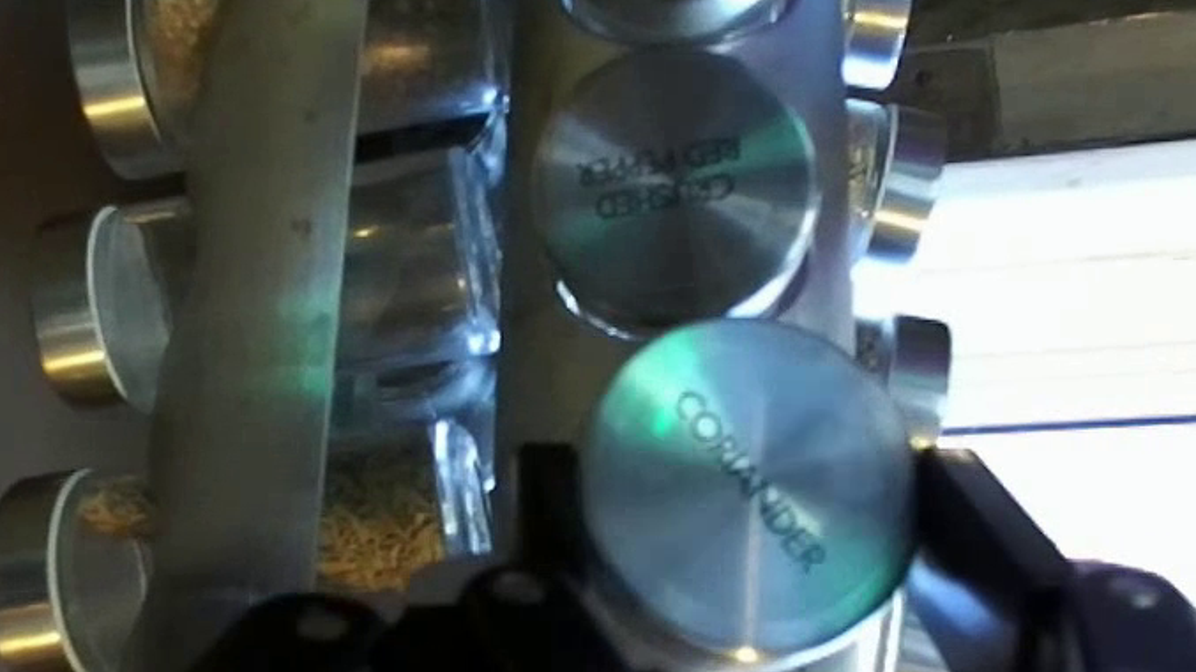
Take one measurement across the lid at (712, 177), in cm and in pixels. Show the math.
Actual size ≈ 3.7 cm
Edges: (538, 215), (811, 156)
Size in the image = √((811 - 538)² + (215 - 156)²) = 279 px
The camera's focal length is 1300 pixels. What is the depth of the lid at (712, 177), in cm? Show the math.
Depth = focal length · actual size / size in the image = 1300 · 3.7 / 279 = 17.2 cm
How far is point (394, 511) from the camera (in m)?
0.19
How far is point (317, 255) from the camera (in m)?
0.18
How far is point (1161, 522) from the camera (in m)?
0.50
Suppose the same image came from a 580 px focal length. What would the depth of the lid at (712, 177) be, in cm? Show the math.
Depth = focal length · actual size / size in the image = 580 · 3.7 / 279 = 7.7 cm
